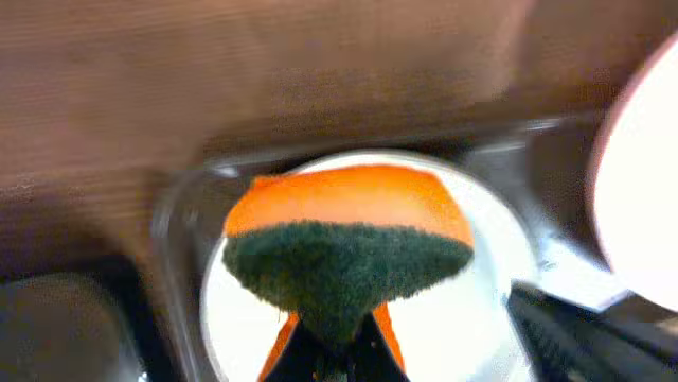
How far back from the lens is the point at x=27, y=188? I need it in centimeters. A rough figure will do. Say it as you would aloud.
Twenty centimetres
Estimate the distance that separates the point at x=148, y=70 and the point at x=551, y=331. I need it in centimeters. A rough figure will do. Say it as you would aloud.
Twenty-five centimetres
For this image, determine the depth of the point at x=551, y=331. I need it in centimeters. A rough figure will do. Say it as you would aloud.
Seventeen centimetres
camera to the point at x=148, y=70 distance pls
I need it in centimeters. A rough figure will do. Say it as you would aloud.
Eighteen centimetres
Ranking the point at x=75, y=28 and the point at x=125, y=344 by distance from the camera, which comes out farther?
The point at x=125, y=344
